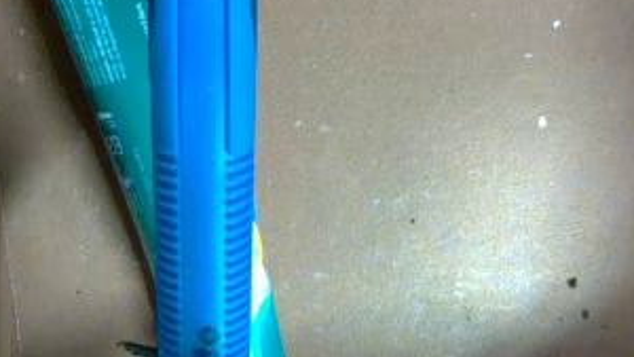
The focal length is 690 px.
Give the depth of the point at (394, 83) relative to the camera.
About 14 cm
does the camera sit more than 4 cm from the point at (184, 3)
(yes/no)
Yes
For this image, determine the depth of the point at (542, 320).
About 16 cm
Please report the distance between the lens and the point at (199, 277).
About 7 cm
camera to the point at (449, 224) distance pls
About 15 cm
